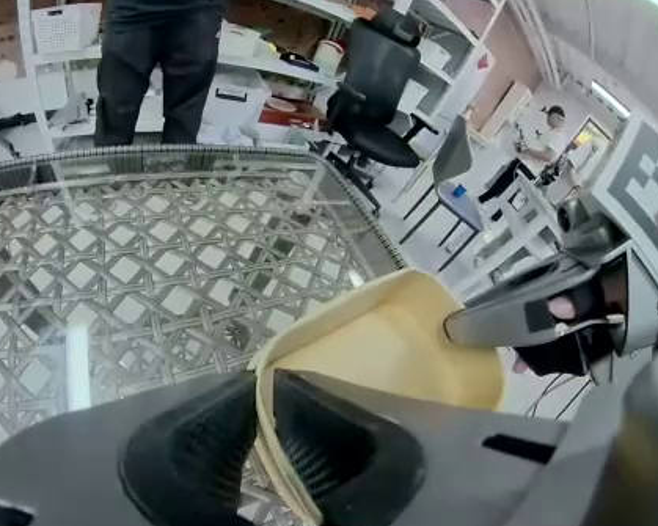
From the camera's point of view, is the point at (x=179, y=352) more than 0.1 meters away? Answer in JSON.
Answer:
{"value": true}
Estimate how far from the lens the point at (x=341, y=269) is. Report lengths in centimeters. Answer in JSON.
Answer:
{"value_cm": 27.2}
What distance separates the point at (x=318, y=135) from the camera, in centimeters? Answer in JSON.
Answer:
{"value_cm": 146.3}
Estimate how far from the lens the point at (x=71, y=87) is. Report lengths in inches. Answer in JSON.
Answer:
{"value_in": 28.2}
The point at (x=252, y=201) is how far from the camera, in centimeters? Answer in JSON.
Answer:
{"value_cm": 26.6}
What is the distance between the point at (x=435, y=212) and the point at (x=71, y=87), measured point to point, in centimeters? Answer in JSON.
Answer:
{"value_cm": 302.8}
